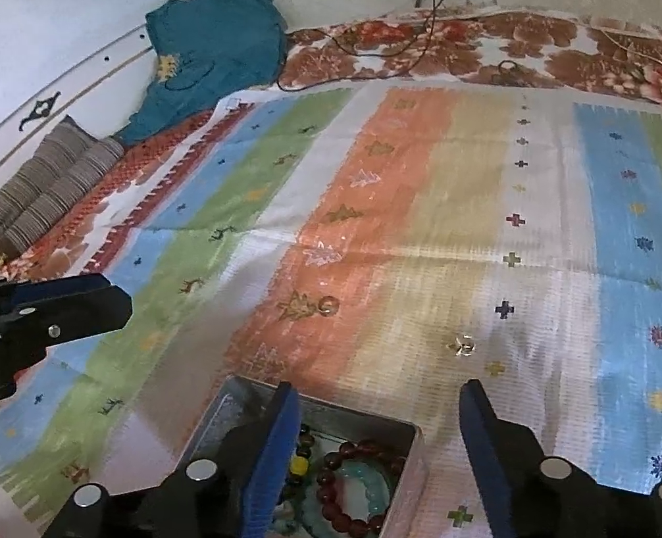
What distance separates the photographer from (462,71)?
2.241ft

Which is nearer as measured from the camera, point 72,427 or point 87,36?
point 72,427

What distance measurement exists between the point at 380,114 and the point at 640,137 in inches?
16.15

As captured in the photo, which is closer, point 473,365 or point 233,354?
point 473,365

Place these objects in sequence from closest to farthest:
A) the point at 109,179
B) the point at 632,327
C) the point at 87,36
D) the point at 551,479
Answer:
the point at 551,479 → the point at 632,327 → the point at 109,179 → the point at 87,36

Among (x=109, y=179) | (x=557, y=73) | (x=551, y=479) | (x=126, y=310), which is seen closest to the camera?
(x=551, y=479)

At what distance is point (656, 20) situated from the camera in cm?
55.6

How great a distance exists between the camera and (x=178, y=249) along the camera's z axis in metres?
0.505

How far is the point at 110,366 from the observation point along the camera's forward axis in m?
0.389

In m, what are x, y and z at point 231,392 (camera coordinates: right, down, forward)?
(-0.073, 0.086, 0.274)

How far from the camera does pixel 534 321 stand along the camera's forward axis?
30.1cm

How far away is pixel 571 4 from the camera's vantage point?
2.153 ft

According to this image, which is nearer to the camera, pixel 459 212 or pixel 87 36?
pixel 459 212

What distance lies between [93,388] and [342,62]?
0.793 meters

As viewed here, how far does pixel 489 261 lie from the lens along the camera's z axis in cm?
35.6

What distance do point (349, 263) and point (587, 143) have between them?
1.220 ft

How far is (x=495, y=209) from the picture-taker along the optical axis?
40.3 cm

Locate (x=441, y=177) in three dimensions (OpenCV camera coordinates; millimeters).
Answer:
(130, -111, 468)

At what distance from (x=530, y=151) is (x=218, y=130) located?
1.910 feet

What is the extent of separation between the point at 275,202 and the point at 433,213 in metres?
0.205

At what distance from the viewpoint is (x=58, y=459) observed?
0.316 metres

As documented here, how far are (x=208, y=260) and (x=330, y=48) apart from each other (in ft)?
2.234

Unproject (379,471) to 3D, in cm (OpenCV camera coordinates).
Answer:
(3.0, 13.8, 25.0)
